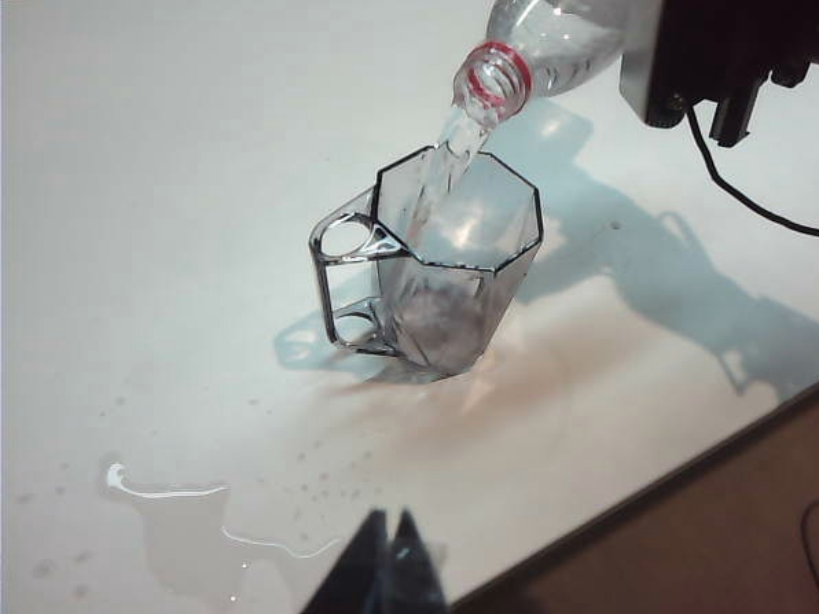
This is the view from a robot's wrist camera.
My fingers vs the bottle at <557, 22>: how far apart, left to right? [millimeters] From here, 53 mm right.
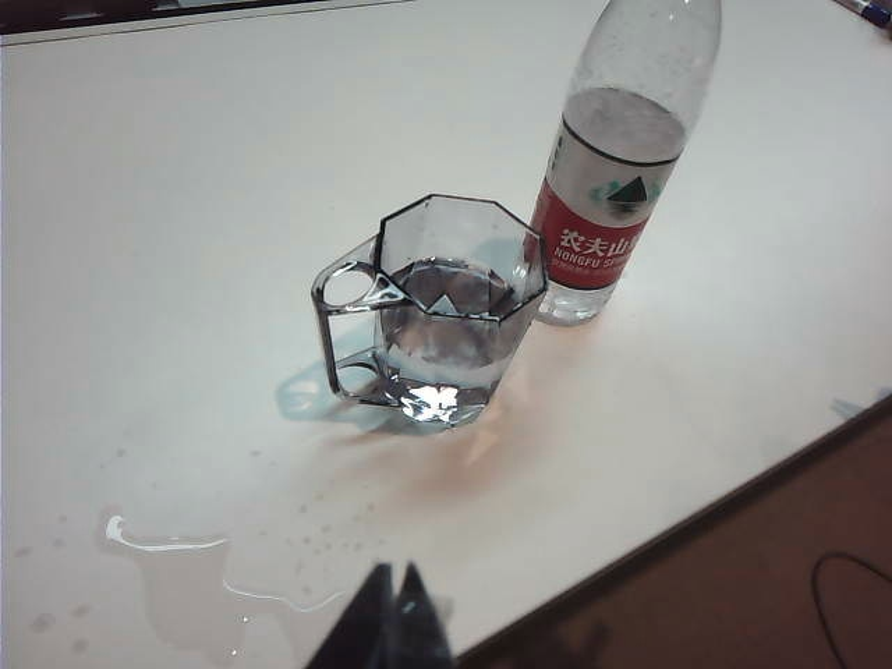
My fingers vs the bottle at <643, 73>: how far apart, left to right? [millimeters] From here, 86 mm right.
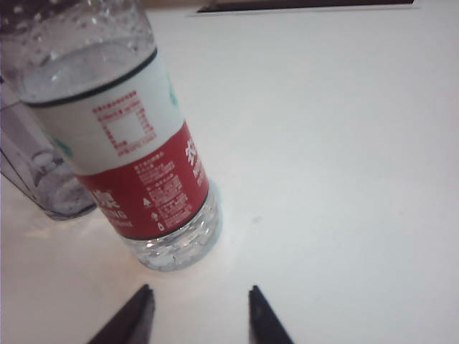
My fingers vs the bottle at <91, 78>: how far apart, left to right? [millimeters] From here, 45 mm left.
